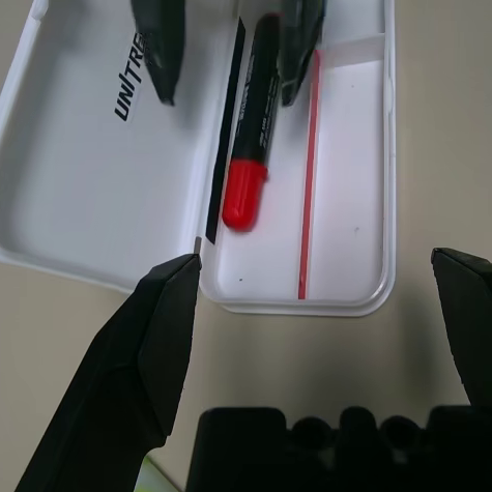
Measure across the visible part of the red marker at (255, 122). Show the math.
Real span ≈ 1.7 cm
Opposite edges: (238, 119), (272, 125)
Span in the image = √((272 − 238)² + (125 − 119)²) = 35 px
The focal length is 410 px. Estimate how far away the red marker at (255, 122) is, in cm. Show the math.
Distance from the camera = focal length × real span ÷ span in the image = 410 × 1.7 ÷ 35 = 19.9 cm
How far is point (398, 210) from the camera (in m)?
0.181
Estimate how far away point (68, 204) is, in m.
0.153
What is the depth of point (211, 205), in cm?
19.5
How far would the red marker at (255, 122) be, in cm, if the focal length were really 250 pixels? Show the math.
Distance from the camera = focal length × real span ÷ span in the image = 250 × 1.7 ÷ 35 = 12.1 cm
